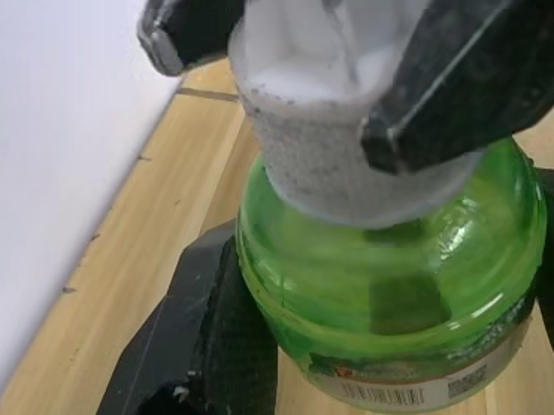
range the spot at pixel (268, 241) to the green liquid bottle at (390, 264)	1.5 cm
the spot at pixel (365, 309) depth value	6.7 cm
the green liquid bottle at (390, 264) range from camera	6.6 cm
camera-to-spot at pixel (268, 241) distance	7.2 cm
the spot at pixel (229, 132) z-depth	33.0 cm
measured distance the spot at pixel (66, 336) to the spot at pixel (365, 309)	19.6 cm
the spot at pixel (533, 241) range from camera	7.0 cm
